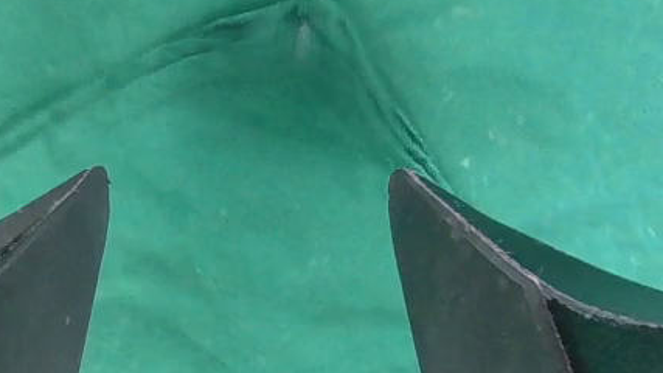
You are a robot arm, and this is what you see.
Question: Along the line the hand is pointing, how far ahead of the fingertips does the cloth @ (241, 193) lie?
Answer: The cloth @ (241, 193) is 27 millimetres ahead.

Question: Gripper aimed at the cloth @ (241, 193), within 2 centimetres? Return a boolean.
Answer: false

